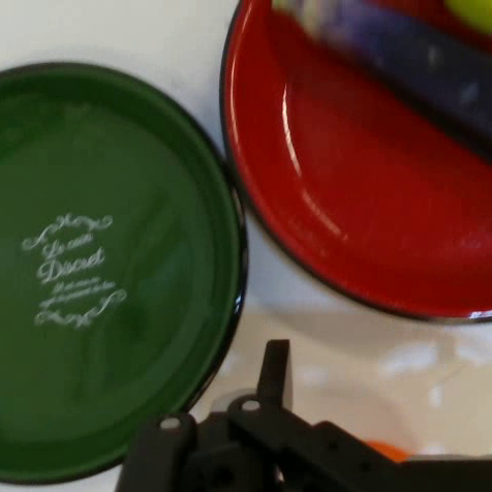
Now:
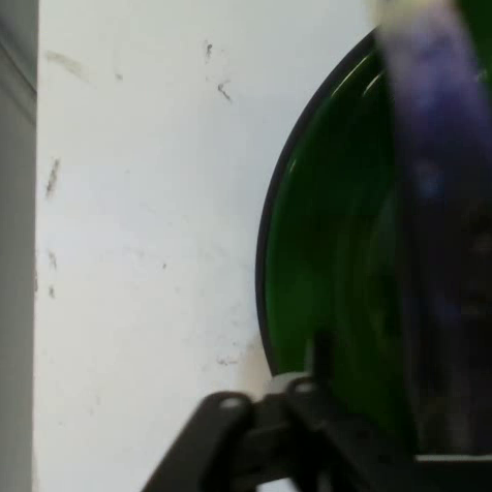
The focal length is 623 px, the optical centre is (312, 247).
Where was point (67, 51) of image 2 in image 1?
out of view
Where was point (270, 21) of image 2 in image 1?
out of view
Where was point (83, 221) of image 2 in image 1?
out of view
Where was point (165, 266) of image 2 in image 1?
out of view
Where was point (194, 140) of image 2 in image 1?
out of view
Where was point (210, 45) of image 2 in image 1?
out of view
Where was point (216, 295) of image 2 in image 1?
out of view
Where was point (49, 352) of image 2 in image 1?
out of view
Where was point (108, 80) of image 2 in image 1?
out of view
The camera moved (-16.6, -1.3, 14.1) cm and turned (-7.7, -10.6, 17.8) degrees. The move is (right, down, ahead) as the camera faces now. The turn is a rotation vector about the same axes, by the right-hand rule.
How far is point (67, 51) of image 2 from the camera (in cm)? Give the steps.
In image 1: out of view, so can't triangulate
Depth by eye: about 31.1 cm
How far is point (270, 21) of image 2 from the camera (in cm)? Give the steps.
In image 1: out of view, so can't triangulate
Depth by eye: about 27.7 cm
